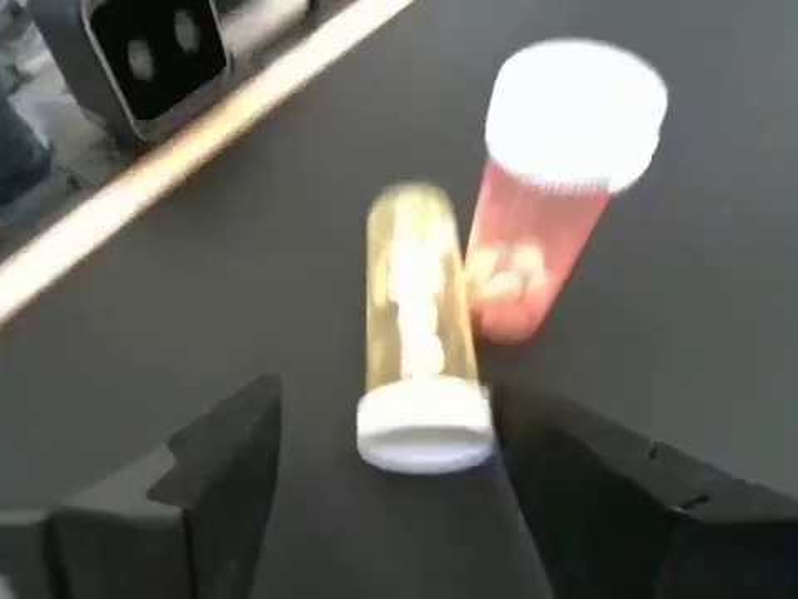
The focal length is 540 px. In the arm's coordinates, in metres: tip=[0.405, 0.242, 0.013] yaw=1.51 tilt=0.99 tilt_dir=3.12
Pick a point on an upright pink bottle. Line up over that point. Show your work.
Upright pink bottle: pixel (552, 183)
Where the gripper would land: (386, 393)
Offset right in the image ~ 0.030 m
Offset up in the image ~ 0.022 m
Image right, in the arm's axes = (cos(yaw), sin(yaw)) = (cos(1.51), sin(1.51)) = (0.061, 0.998)
Image up, in the arm's axes = (-sin(yaw), cos(yaw)) = (-0.998, 0.061)
Move = offset right * image right + offset up * image up = 0.030 * (0.061, 0.998) + 0.022 * (-0.998, 0.061) = (-0.020, 0.031) m
New position = tip + move = (0.405, 0.242) + (-0.020, 0.031) = (0.385, 0.273) m
Length of the move = sqrt((-0.020)**2 + 0.031**2) = 0.037 m
Lined up before the move (within 0.02 m)? 0.037 >= 0.02, so no
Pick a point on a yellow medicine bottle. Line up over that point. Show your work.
Yellow medicine bottle: pixel (419, 325)
Where the gripper would land: (386, 393)
Offset right in the image ~ 0.008 m
Offset up in the image ~ 0.013 m
Image right, in the arm's axes = (cos(yaw), sin(yaw)) = (cos(1.51), sin(1.51)) = (0.061, 0.998)
Image up, in the arm's axes = (-sin(yaw), cos(yaw)) = (-0.998, 0.061)
Move = offset right * image right + offset up * image up = 0.008 * (0.061, 0.998) + 0.013 * (-0.998, 0.061) = (-0.012, 0.009) m
New position = tip + move = (0.405, 0.242) + (-0.012, 0.009) = (0.393, 0.251) m
Length of the move = sqrt((-0.012)**2 + 0.009**2) = 0.015 m
Lined up before the move (within 0.02 m)? 0.015 < 0.02, so yes
